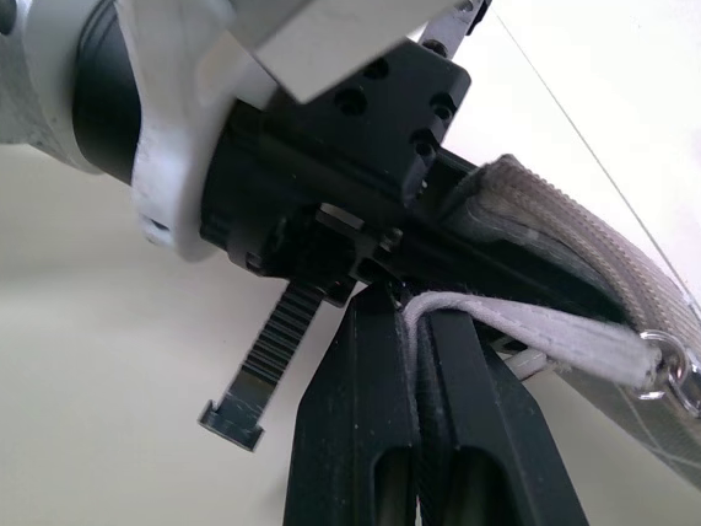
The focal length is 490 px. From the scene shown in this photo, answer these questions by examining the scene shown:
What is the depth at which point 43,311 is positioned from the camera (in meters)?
0.14

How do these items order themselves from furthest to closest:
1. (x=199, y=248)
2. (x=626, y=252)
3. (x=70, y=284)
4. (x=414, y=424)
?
(x=70, y=284), (x=199, y=248), (x=626, y=252), (x=414, y=424)

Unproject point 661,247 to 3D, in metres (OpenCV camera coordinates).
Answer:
(0.173, -0.009, 0.267)

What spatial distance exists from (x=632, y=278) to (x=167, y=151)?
0.273 ft

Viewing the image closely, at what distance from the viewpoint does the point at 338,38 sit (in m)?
0.07

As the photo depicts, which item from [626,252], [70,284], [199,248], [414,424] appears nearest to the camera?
[414,424]

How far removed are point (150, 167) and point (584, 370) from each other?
0.269 feet

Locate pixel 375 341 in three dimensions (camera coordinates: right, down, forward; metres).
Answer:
(0.004, 0.011, 0.069)

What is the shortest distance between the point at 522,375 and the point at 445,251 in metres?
0.03

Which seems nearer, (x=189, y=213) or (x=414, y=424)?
(x=414, y=424)

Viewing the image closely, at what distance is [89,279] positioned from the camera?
0.500 ft

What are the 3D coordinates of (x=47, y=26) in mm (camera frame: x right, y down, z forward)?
(-56, -43, 88)

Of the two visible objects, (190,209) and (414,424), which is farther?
(190,209)

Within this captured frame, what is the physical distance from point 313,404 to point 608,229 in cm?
6.2

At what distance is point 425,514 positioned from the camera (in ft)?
0.21

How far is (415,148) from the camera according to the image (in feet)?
0.29

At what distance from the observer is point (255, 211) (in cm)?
9.4

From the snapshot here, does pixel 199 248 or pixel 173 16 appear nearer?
pixel 173 16

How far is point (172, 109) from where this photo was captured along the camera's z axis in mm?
79

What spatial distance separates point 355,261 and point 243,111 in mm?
37

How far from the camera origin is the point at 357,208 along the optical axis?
89 millimetres

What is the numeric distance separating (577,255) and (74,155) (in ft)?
0.35

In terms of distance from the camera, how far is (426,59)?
0.307 feet
